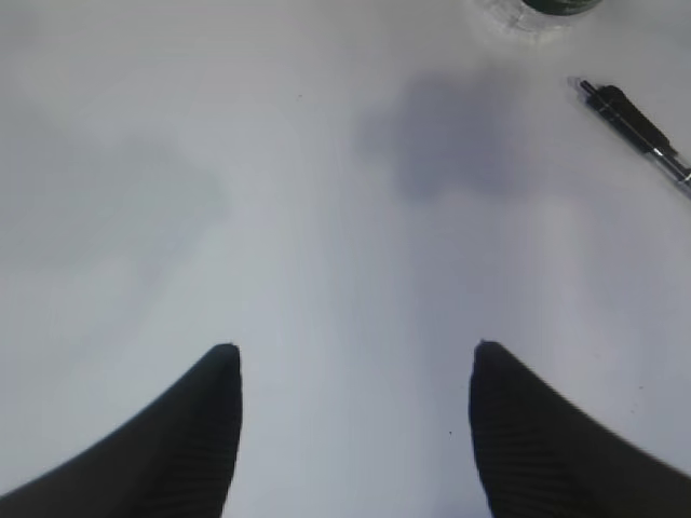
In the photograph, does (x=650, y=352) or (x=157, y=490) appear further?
(x=650, y=352)

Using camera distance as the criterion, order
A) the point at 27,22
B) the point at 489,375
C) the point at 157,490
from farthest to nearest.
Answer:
the point at 27,22 > the point at 489,375 > the point at 157,490

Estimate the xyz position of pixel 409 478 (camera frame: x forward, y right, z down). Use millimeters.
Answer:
(286, 34, 127)

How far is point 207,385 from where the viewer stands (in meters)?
0.097

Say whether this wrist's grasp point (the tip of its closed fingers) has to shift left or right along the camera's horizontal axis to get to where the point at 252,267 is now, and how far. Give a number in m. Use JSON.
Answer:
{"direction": "left", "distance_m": 0.052}

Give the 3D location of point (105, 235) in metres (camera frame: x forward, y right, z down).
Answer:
(0.279, -0.125, -0.003)

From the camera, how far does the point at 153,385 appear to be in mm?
280

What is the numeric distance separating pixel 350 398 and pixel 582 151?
0.183m

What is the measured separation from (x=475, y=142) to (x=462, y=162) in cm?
1.3

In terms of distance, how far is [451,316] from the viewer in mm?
287

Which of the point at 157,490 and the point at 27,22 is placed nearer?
the point at 157,490

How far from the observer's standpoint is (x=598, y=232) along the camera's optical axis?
290 mm

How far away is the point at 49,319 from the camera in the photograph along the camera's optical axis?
0.911 feet

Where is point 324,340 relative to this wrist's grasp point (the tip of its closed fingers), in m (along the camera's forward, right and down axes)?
(0.163, -0.014, 0.021)

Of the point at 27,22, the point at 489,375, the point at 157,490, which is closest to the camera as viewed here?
the point at 157,490

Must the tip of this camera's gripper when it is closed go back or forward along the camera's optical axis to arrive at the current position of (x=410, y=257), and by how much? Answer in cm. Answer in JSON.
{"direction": "forward", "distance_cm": 16.5}

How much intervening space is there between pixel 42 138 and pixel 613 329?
31.9cm

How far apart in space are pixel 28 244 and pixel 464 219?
0.229 meters

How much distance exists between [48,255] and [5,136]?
0.065 m

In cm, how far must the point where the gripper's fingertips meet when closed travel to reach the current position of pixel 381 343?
16.7

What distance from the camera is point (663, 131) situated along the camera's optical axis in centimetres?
29.1

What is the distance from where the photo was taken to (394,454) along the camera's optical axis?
285 millimetres

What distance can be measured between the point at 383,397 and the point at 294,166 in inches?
5.22

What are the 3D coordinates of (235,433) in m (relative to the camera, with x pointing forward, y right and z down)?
(0.115, -0.024, 0.041)

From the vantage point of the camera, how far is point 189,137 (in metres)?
0.280

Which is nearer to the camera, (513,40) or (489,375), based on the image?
(489,375)

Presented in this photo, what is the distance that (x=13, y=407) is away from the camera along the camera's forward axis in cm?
27.7
